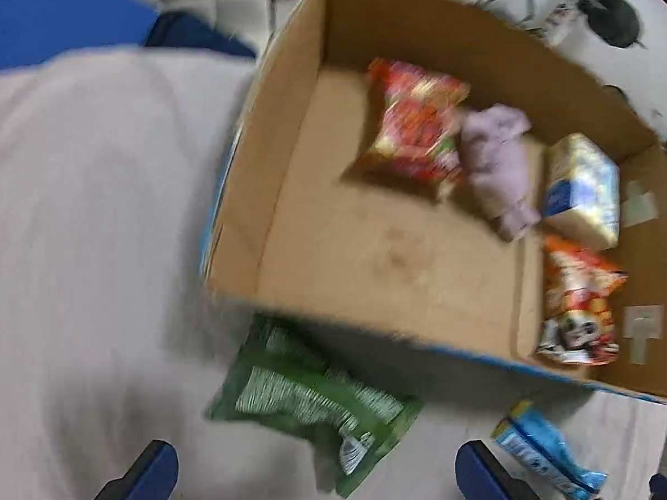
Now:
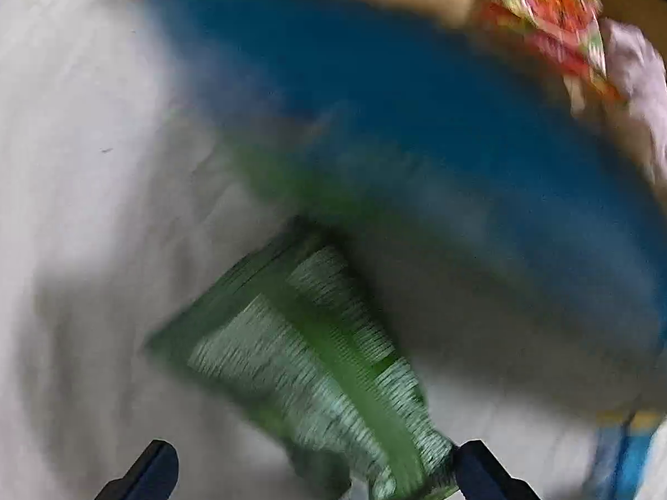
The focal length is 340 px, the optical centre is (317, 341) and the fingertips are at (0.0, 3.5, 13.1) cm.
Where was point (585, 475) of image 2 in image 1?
[508, 449]
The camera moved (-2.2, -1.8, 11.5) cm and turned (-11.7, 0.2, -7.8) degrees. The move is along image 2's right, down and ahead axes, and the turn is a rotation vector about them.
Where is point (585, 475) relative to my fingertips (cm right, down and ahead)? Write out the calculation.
Same point in image 1: (508, 449)
Lens distortion: too large to triangulate
Estimated depth ≈ 14.3 cm
Right of the camera ≈ 15.9 cm
Down from the camera ≈ 8.0 cm
From the fingertips = (right, down, depth) - fingertips = (15.9, 8.0, 14.3) - (0.0, 3.5, 13.1) = (15.9, 4.5, 1.2) cm
Would closing now pinch that exact spot? no
